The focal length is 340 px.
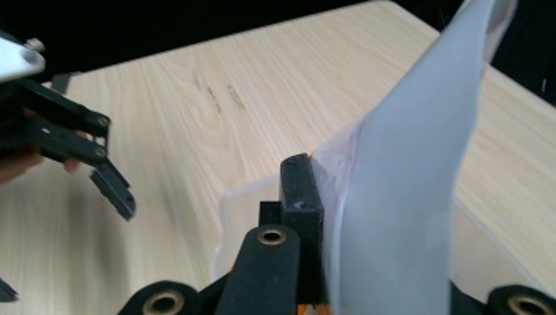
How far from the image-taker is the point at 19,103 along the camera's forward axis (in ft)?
0.68

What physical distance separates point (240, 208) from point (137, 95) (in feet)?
0.73

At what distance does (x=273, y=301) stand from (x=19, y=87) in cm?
22.7

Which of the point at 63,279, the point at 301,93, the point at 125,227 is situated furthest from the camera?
the point at 301,93

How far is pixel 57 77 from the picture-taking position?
46.0 centimetres

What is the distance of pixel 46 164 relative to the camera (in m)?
0.35

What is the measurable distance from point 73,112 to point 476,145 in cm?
36.1

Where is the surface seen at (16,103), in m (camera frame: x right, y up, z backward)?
(-0.158, 0.033, -0.204)

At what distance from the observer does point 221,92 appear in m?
0.42

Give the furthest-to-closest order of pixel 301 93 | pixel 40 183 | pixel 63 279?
pixel 301 93 → pixel 40 183 → pixel 63 279

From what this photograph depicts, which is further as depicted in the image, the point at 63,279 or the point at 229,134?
the point at 229,134

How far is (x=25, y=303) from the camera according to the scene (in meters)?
0.26

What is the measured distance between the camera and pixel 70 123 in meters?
0.23

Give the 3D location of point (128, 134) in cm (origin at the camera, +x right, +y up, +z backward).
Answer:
(-16.7, 2.5, -37.9)

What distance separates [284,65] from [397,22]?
204 mm

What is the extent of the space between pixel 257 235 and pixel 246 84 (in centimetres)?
37.9

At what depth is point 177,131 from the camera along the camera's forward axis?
0.38 m

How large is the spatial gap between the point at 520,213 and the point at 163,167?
332mm

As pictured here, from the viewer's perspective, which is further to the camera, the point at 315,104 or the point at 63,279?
the point at 315,104

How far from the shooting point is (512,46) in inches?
47.65

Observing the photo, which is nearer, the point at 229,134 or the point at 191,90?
the point at 229,134

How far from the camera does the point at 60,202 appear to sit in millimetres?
321

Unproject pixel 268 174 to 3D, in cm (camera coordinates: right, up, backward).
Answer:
(-0.9, -1.6, -33.4)
